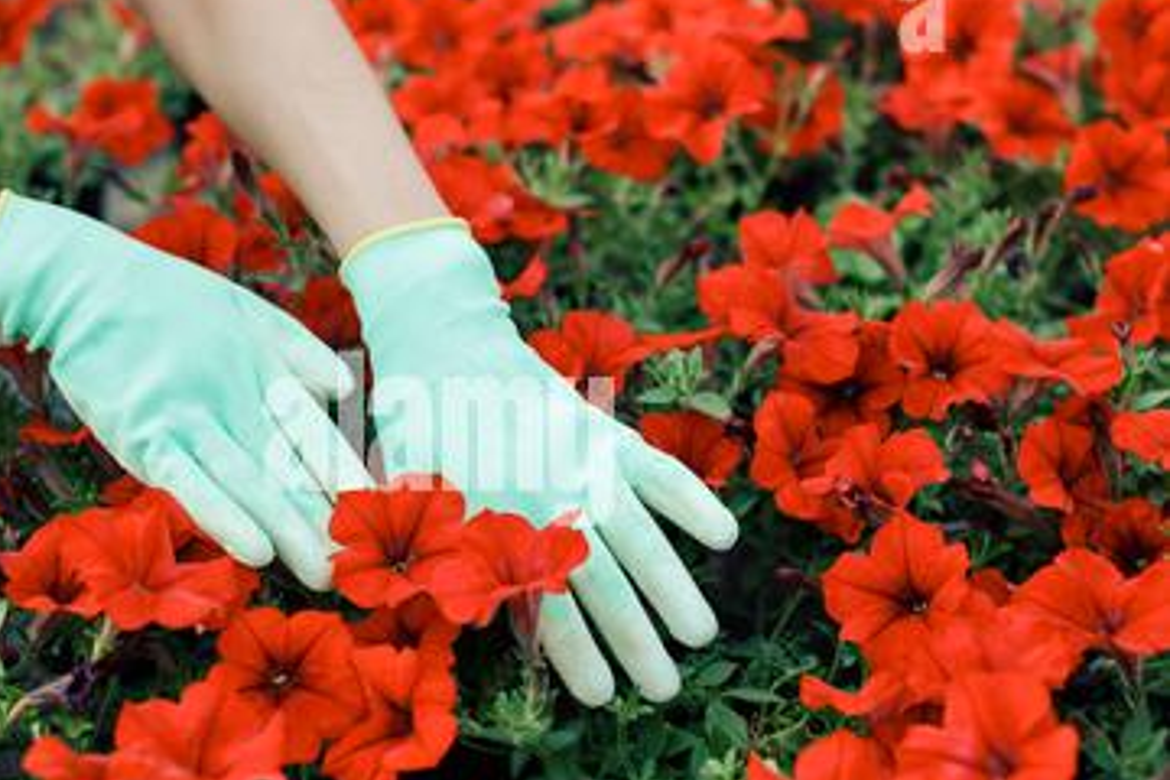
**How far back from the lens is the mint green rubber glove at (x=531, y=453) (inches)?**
It's 49.0 inches away.

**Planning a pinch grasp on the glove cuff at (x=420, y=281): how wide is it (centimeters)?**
I'd estimate 6.4 centimeters.

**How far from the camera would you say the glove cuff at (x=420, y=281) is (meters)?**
It's about 1.290 meters away.

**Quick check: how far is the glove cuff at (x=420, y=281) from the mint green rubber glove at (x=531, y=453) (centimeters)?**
Close to 10.0 centimeters.

